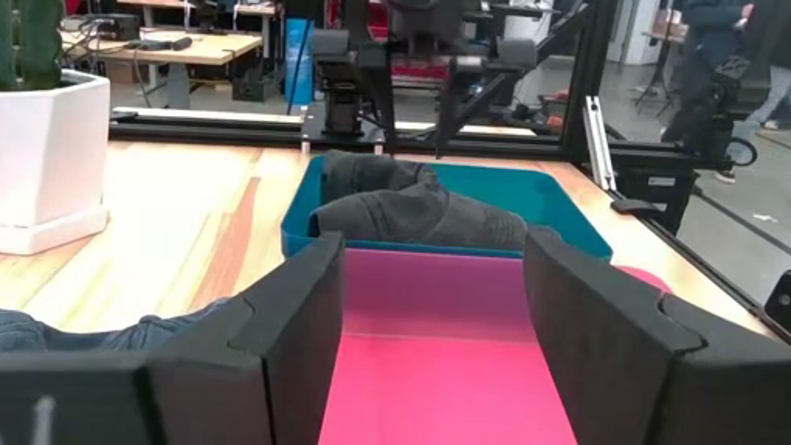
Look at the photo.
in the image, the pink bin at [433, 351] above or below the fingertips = below
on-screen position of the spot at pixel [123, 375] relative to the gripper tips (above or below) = below
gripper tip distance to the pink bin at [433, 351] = 28.9 cm
